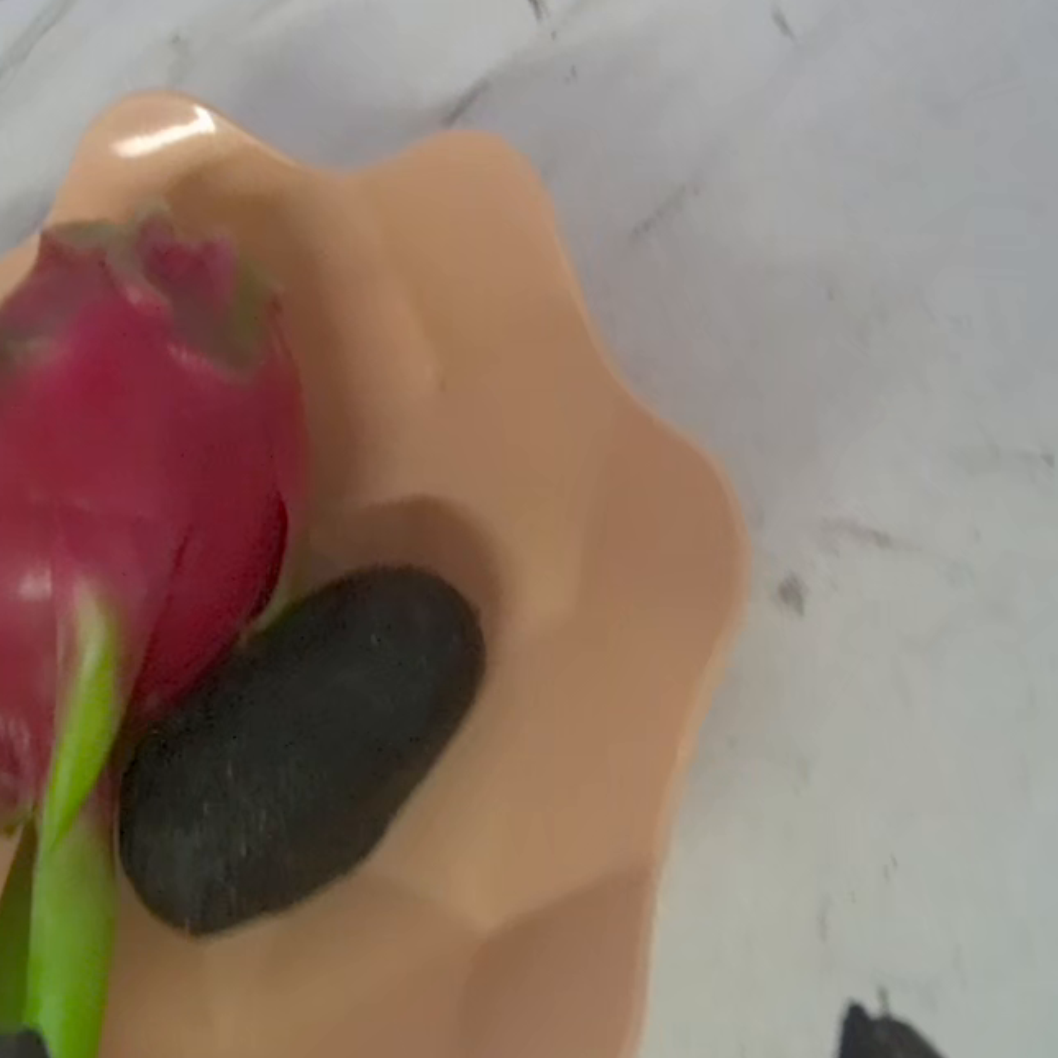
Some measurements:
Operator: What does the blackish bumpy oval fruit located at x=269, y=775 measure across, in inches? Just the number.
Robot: 2.0
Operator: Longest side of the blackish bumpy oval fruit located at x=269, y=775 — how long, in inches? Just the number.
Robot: 3.7
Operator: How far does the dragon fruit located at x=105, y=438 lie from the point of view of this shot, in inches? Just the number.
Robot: 9.2
